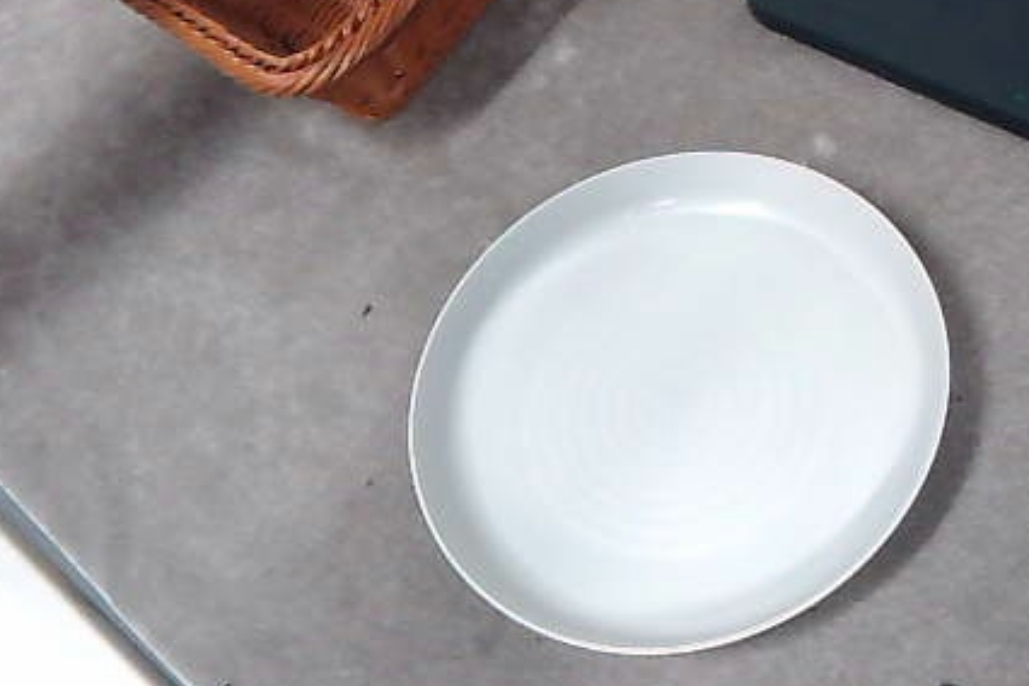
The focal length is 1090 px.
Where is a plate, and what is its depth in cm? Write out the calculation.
Position in the image: (684, 380)
Endpoints: (484, 597), (873, 208)
Size in pixels = sqrt((873 - 484)^2 + (597 - 208)^2) = 550 px
Real size ≈ 18.5 cm
Distance = focal length * real size / size in pixels = 1090 * 18.5 / 550 = 36.7 cm
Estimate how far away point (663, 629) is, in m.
0.345
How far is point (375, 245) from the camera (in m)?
0.456
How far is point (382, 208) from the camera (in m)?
0.462
